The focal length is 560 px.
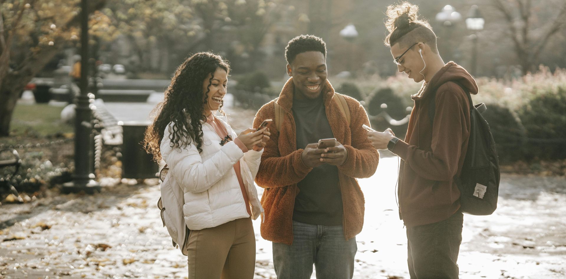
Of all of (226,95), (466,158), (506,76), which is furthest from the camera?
(226,95)

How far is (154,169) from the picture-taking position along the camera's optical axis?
33.0 feet

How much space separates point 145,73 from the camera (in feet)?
165

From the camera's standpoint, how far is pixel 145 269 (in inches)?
213

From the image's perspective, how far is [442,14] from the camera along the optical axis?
2395 cm

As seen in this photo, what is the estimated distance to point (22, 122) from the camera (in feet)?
61.4

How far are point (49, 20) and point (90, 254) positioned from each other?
29.5ft

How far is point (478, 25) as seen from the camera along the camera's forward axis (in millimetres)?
19891

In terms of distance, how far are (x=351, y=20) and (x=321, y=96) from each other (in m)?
51.9

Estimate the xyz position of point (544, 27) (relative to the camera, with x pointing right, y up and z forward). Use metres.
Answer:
(14.51, 6.23, 31.05)

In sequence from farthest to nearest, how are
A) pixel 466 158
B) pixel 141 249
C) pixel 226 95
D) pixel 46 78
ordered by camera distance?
pixel 46 78 > pixel 226 95 > pixel 141 249 > pixel 466 158

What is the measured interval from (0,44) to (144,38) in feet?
147

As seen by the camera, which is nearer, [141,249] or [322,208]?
[322,208]

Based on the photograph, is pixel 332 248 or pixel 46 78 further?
pixel 46 78

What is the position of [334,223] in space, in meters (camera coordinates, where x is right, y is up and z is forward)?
(0.30, -0.48, 3.23)

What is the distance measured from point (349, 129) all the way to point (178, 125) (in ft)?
3.34

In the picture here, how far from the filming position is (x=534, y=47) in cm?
3225

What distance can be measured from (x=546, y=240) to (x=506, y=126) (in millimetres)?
6450

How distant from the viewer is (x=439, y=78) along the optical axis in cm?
304

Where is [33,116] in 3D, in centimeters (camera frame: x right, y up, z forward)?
(-933, 85, 2088)

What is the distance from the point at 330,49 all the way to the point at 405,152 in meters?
49.6

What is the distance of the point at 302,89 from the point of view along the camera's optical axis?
326cm
